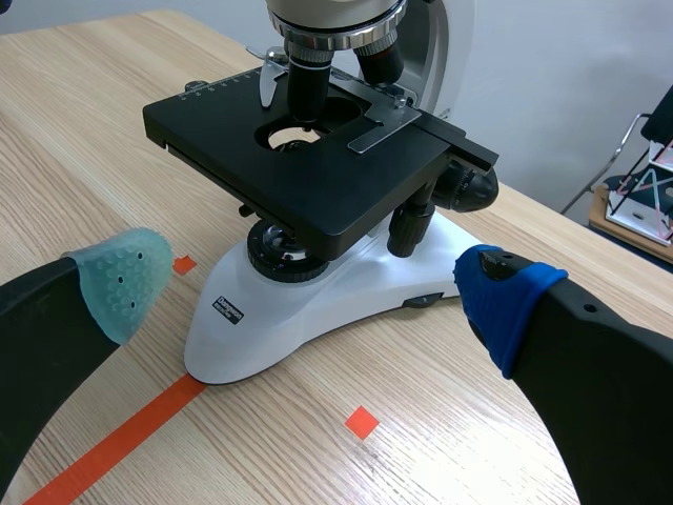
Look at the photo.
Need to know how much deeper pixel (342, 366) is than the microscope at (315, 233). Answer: 6.4 in
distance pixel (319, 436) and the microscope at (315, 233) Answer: 7.4 in
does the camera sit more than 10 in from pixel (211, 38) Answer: yes
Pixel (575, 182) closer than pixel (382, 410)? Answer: no
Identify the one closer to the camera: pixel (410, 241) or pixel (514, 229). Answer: pixel (410, 241)
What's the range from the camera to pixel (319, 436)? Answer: 11.9 in
